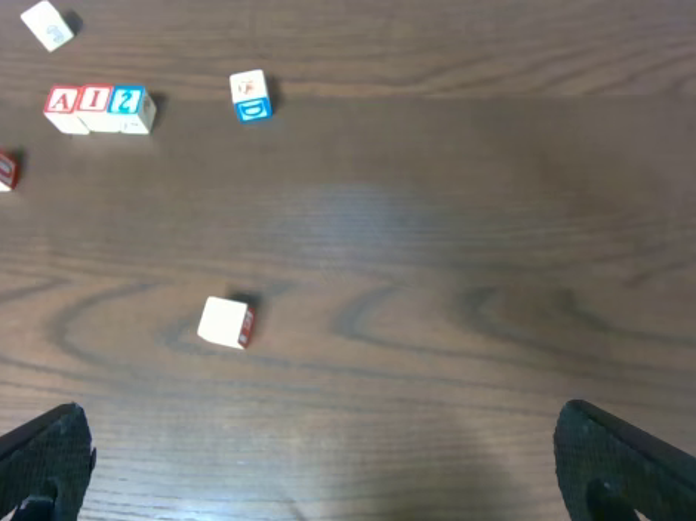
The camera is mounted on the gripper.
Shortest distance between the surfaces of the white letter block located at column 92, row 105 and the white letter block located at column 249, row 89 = 4 inches
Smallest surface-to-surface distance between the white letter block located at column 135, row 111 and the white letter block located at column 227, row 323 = 7 inches
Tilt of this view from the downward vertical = 20°
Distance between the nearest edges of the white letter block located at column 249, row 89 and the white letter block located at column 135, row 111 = 3 inches
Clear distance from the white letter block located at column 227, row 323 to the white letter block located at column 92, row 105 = 8 inches
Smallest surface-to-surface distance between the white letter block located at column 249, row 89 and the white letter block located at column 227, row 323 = 7 inches
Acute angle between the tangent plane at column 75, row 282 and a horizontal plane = 0°
